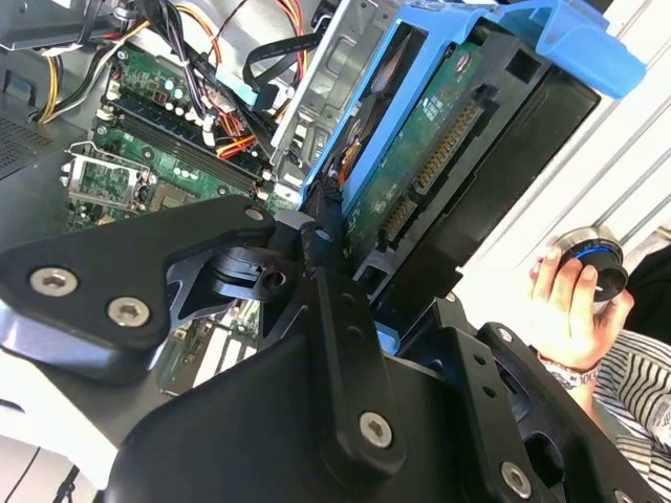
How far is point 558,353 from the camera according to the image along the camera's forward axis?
44.7 centimetres

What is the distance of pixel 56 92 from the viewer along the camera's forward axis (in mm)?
338

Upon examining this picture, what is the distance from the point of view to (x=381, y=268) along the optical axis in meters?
0.120

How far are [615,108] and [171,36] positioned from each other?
37.5 centimetres

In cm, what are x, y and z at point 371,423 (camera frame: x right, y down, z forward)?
(0.6, 2.7, 6.4)

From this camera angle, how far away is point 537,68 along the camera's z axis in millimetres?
91

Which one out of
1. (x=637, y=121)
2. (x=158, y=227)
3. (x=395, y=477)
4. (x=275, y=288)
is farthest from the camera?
(x=637, y=121)

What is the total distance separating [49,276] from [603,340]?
50.4cm

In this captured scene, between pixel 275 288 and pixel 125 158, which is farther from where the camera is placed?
pixel 125 158

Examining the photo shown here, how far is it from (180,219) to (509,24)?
90mm

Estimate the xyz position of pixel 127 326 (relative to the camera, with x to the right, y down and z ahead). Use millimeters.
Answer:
(-31, 12, 63)

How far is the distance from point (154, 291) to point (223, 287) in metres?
0.032

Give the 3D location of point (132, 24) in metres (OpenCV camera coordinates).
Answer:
(-0.154, -0.172, 0.315)

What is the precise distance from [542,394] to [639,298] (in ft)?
2.433

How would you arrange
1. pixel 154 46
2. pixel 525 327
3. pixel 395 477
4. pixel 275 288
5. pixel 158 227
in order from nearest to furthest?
pixel 395 477 → pixel 158 227 → pixel 275 288 → pixel 154 46 → pixel 525 327

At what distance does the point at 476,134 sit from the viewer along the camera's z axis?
101mm

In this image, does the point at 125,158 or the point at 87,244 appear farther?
the point at 125,158

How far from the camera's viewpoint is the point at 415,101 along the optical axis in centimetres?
12.7

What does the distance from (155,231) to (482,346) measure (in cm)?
7.9

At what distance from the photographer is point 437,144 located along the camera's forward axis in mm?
108

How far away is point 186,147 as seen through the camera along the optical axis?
0.367 m

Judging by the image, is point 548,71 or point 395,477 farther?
point 548,71

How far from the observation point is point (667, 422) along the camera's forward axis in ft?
1.993
